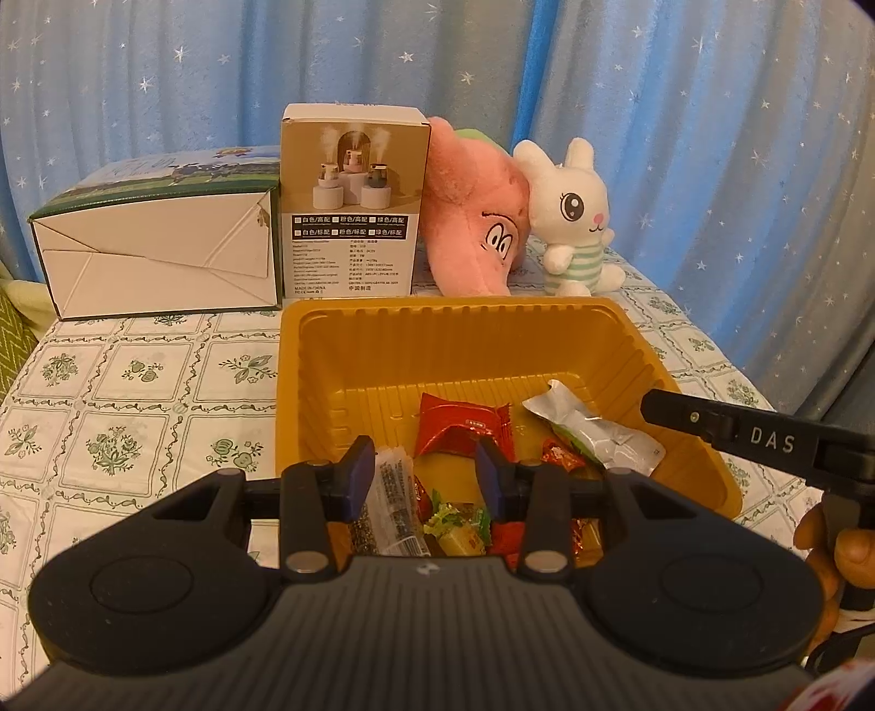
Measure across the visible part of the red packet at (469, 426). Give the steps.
Real size ≈ 6.3 cm
Edges: (419, 424), (511, 429)
Size in the image = √((511 - 419)² + (429 - 424)²) = 92 px
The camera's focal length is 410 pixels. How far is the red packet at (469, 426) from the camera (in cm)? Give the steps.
Depth = focal length · real size / size in the image = 410 · 6.3 / 92 = 28.1 cm
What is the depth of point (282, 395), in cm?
21.3
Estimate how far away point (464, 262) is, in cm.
39.3
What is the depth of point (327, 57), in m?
0.50
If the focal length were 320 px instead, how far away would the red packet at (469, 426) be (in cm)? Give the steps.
Depth = focal length · real size / size in the image = 320 · 6.3 / 92 = 21.9 cm
